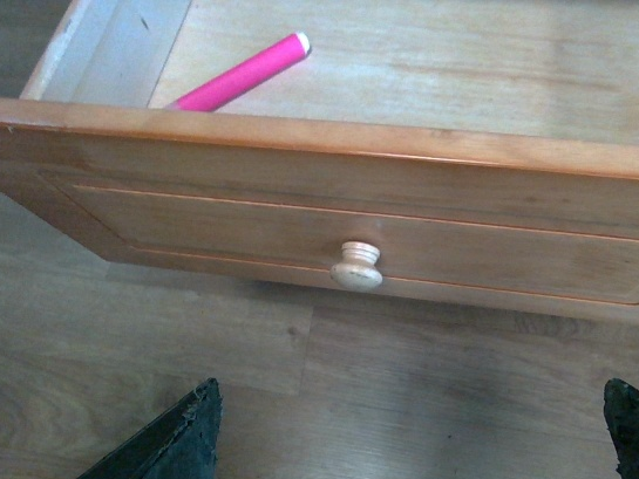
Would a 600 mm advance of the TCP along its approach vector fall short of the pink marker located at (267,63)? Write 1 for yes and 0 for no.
0
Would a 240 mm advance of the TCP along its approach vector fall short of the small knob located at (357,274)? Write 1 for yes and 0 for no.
0
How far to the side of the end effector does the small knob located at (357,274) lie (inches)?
0.5 in left
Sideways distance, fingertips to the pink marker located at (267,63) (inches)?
2.9 in left
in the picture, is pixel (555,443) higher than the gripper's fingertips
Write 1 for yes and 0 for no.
0
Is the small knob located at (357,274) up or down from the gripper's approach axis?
down
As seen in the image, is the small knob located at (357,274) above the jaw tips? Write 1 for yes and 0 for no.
1
